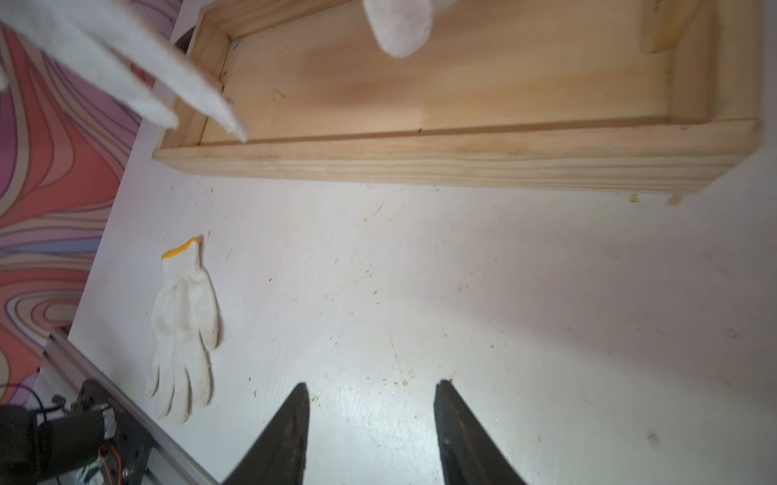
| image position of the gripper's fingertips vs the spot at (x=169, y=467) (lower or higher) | higher |
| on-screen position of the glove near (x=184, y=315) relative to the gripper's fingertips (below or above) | above |
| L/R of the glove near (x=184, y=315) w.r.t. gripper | left |
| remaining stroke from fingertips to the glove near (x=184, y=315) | 0.212 meters |
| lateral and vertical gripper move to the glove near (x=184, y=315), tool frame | 0.250 meters left, 0.150 meters down |
